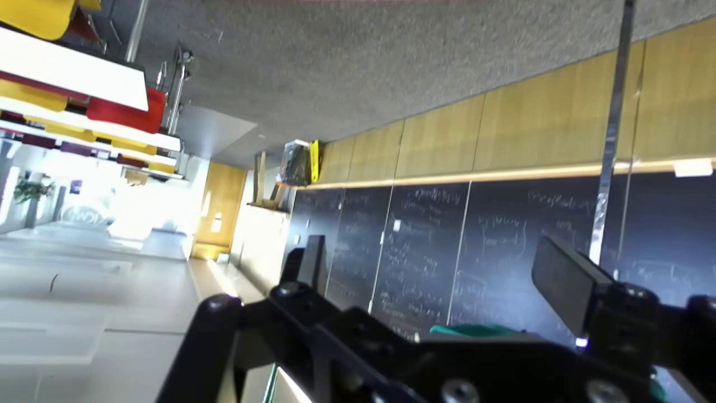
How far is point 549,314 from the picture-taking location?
2.032 metres

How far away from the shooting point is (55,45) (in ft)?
4.575

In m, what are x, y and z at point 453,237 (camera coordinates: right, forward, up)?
(0.737, 2.794, -0.263)

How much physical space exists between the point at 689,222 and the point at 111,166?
26.832 feet

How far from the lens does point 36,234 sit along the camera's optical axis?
6.926 meters

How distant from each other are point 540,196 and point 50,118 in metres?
3.585

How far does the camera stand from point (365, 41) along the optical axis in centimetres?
239.4

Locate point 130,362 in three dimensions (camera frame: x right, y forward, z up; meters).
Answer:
(-2.137, 3.694, -1.561)

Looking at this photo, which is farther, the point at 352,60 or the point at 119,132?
the point at 119,132

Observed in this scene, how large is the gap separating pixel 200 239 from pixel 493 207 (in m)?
7.119

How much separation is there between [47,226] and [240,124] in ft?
14.965

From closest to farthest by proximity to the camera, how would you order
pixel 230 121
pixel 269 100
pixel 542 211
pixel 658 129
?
pixel 658 129 < pixel 542 211 < pixel 269 100 < pixel 230 121

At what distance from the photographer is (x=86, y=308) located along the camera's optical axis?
4.858 meters

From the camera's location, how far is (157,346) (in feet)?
13.767

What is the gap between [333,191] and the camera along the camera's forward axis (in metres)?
4.941

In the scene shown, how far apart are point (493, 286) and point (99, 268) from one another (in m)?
6.451

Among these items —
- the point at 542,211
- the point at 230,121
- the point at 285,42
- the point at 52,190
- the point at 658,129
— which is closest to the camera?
the point at 658,129

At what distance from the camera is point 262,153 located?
700.1 cm

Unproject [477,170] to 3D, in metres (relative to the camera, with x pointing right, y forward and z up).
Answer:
(0.876, 2.671, 0.213)

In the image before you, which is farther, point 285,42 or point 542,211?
point 285,42

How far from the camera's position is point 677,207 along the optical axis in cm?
161.2

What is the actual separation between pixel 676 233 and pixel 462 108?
167.3 centimetres

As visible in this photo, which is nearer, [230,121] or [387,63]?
[387,63]
